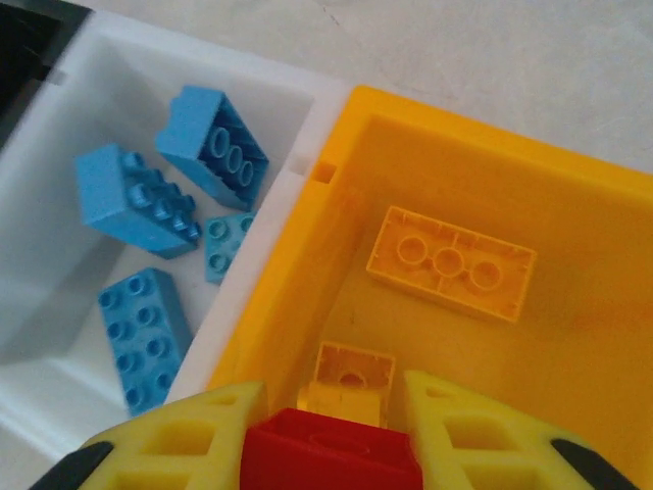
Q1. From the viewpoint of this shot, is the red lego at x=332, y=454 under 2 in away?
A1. nope

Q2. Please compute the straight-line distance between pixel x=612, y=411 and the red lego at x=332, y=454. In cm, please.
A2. around 10.1 cm

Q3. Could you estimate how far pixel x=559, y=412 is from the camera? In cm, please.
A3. around 14.9 cm

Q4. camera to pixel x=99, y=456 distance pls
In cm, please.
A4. around 5.9 cm

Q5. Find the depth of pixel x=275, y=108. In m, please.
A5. around 0.159 m

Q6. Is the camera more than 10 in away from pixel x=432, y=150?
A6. nope

